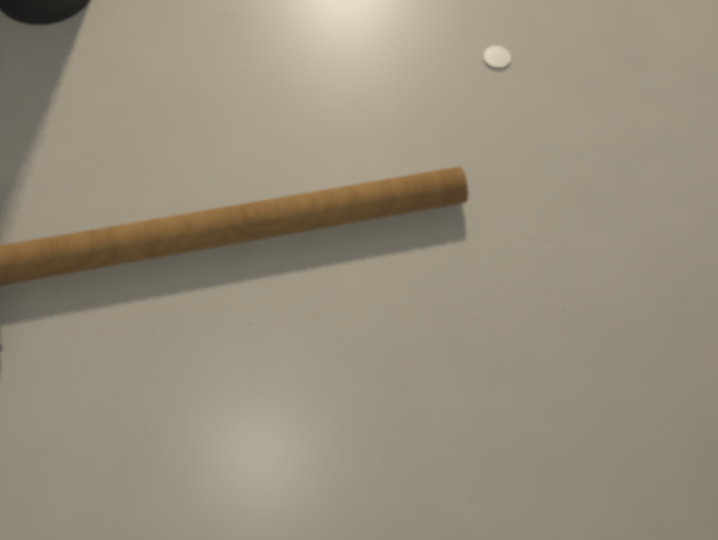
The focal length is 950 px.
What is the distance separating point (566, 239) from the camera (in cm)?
63.8

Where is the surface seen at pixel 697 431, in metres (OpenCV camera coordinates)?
(0.207, 0.099, 0.579)

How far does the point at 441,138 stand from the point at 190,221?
190 millimetres

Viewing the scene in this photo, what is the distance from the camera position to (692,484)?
1.850 ft

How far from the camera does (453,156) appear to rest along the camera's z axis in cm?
66.5

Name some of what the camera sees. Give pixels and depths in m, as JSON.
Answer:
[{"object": "coin", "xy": [497, 56], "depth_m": 0.705}, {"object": "hammer", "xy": [153, 239], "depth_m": 0.596}]

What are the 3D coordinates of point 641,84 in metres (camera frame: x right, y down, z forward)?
(0.210, -0.138, 0.702)

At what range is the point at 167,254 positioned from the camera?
60.5 centimetres

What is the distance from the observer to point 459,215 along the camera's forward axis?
0.643 metres

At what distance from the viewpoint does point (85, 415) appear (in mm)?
567

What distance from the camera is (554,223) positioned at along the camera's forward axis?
643 millimetres

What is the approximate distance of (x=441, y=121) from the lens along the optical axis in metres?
0.678
